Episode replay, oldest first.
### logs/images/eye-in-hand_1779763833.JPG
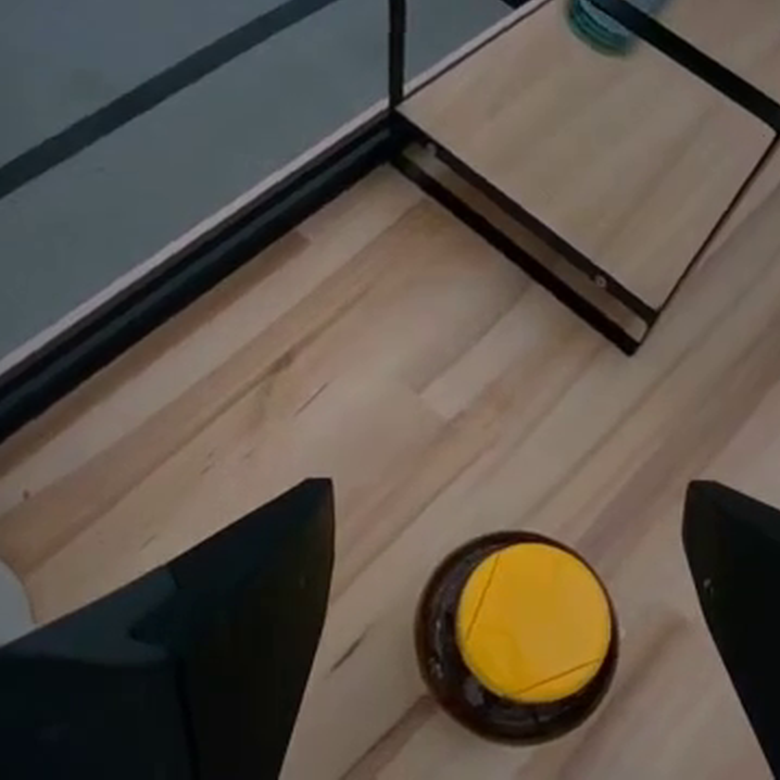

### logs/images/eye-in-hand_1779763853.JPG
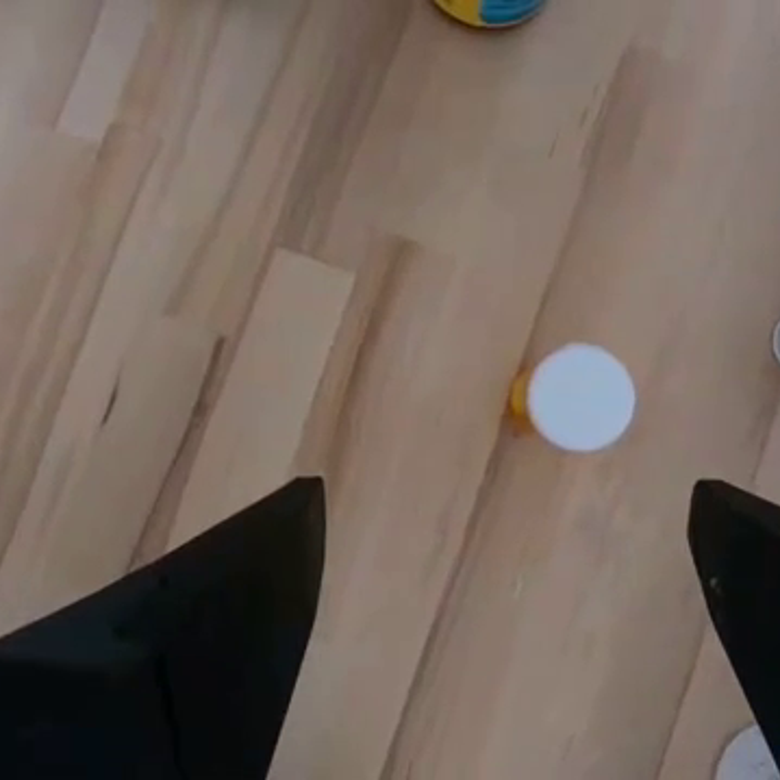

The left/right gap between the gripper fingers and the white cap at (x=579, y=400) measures 0.040 metres to the right.
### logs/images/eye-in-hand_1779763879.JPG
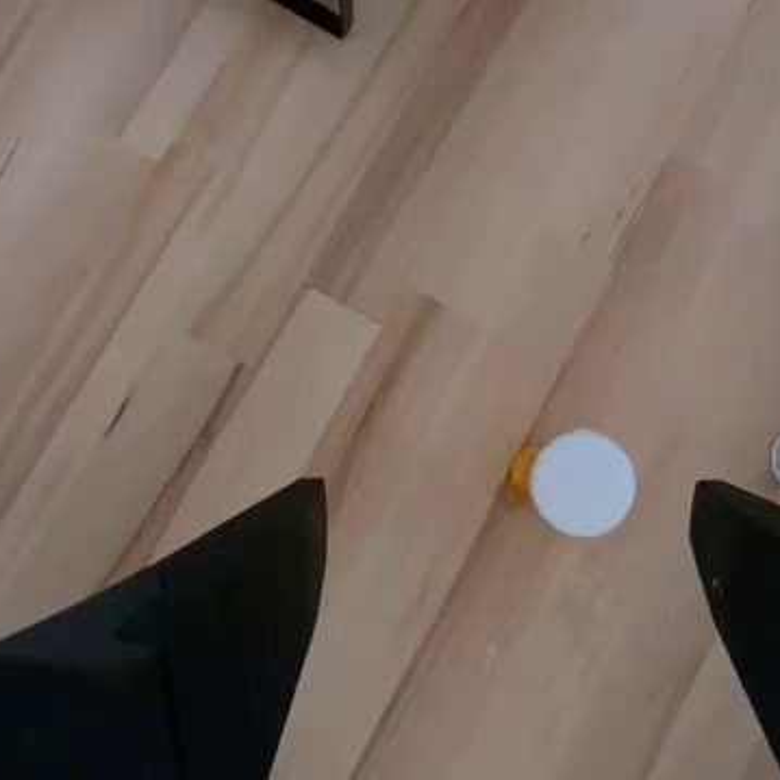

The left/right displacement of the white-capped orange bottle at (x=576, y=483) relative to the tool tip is 0.040 metres to the right.
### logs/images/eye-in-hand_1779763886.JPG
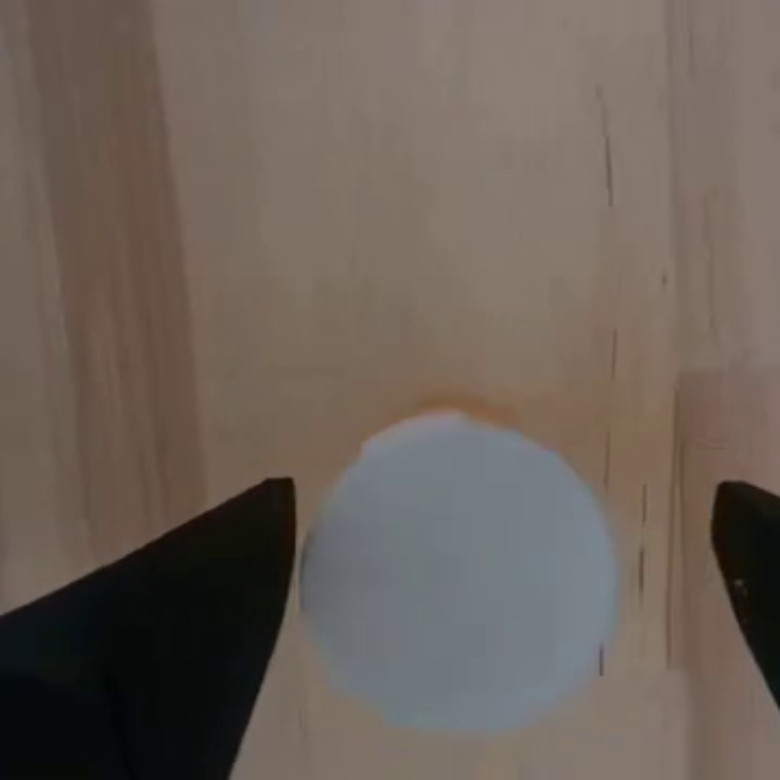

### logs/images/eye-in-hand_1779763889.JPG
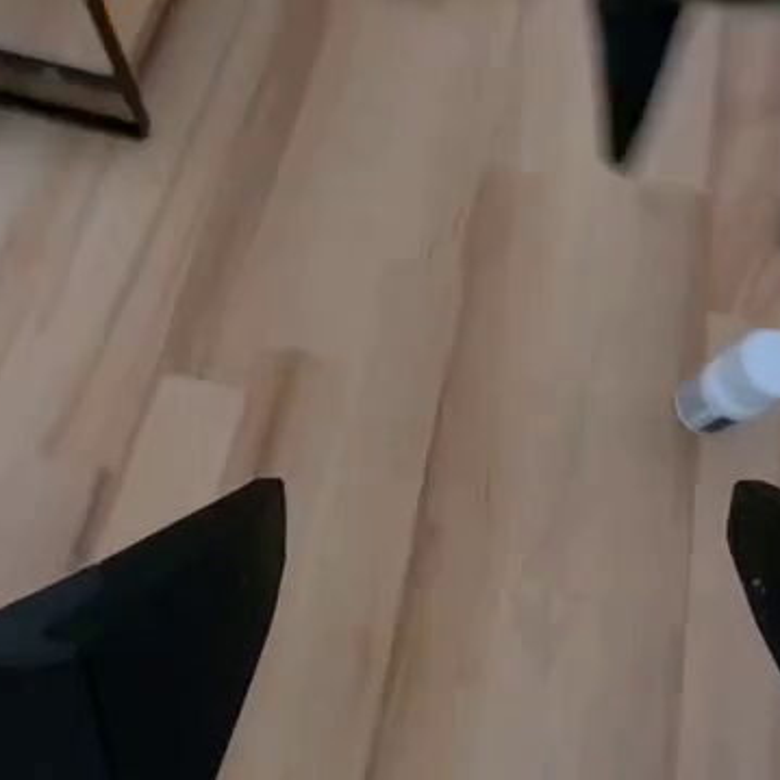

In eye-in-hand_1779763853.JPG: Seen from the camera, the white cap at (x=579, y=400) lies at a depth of 0.293 metres.
